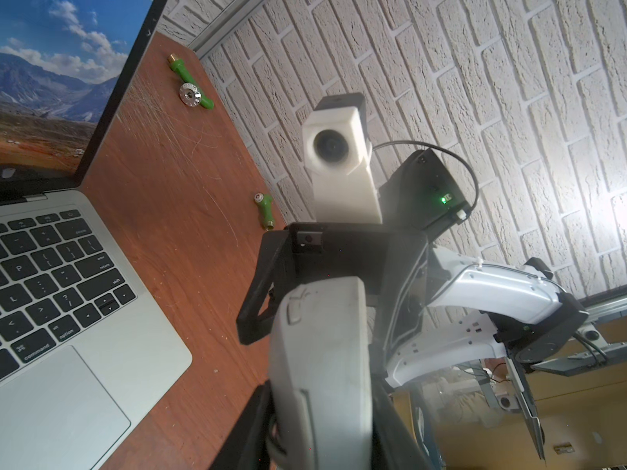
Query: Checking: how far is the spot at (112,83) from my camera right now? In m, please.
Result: about 0.226 metres
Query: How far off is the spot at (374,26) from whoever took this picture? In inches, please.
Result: about 23.3 inches
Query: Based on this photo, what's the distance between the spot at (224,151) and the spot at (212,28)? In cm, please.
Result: about 30.8 centimetres
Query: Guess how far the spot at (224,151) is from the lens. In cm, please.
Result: about 59.5 centimetres
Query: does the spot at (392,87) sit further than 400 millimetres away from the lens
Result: yes
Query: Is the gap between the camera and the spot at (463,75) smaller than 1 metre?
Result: yes
